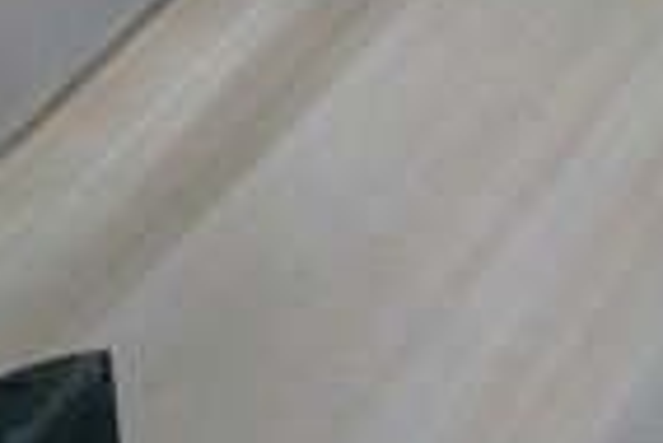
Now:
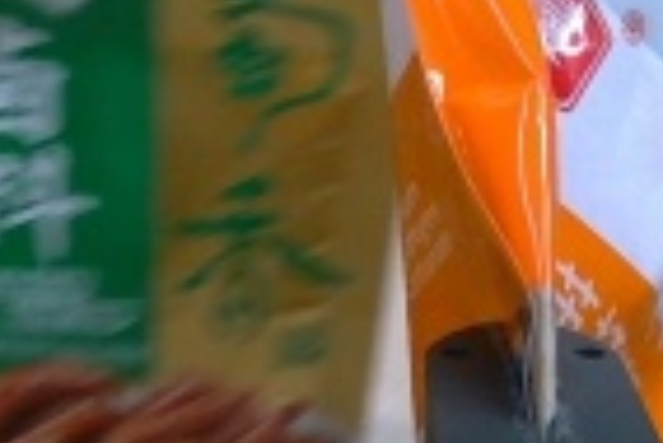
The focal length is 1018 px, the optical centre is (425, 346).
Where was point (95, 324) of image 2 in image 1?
out of view
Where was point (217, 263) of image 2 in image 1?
out of view
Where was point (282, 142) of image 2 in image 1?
out of view
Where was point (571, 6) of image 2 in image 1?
out of view
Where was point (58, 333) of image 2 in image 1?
out of view
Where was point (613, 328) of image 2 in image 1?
out of view
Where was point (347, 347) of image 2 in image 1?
out of view
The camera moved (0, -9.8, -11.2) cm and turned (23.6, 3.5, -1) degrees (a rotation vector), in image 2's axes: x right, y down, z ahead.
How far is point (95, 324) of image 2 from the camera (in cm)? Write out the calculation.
Match in image 1: out of view, so can't triangulate
Depth ≈ 24.0 cm
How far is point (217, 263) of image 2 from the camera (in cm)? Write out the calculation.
Match in image 1: out of view, so can't triangulate
Depth ≈ 24.1 cm
